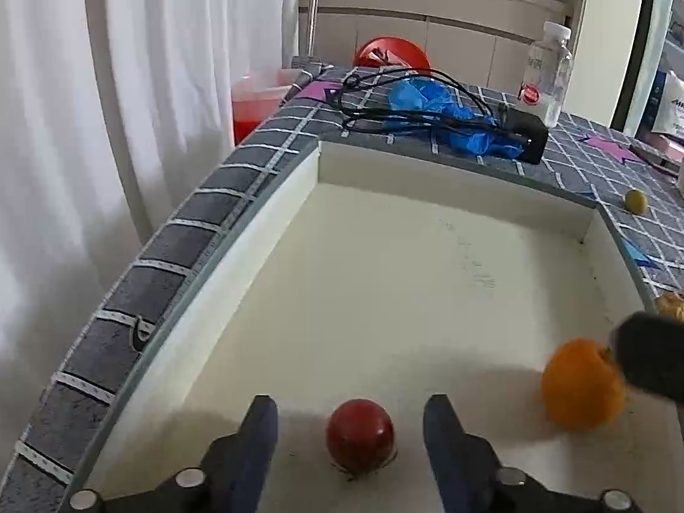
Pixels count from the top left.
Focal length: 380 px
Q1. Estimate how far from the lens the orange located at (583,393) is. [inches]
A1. 4.6 inches.

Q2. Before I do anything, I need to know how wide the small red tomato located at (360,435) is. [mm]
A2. 23 millimetres.

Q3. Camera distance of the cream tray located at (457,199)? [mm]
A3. 243 millimetres.

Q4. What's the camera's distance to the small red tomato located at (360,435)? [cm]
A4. 11.5 centimetres.

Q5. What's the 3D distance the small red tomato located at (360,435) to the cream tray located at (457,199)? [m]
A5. 0.187 metres.

